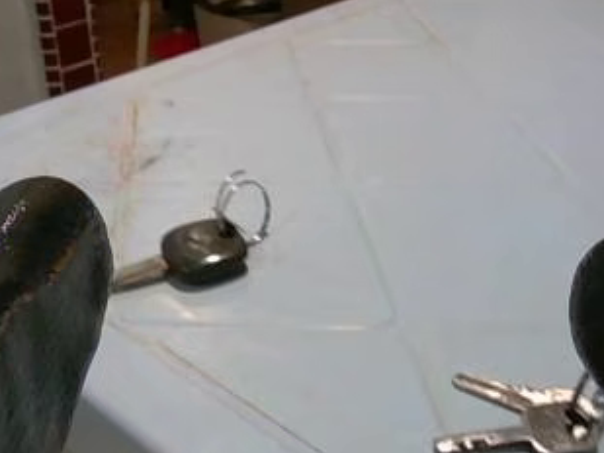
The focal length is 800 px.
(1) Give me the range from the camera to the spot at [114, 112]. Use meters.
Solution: 0.478
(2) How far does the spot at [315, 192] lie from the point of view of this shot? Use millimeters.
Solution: 391
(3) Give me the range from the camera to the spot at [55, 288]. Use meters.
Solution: 0.084
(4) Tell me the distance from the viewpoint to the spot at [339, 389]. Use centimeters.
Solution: 27.4
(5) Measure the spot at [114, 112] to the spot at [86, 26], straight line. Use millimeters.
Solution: 481
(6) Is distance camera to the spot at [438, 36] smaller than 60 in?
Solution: yes
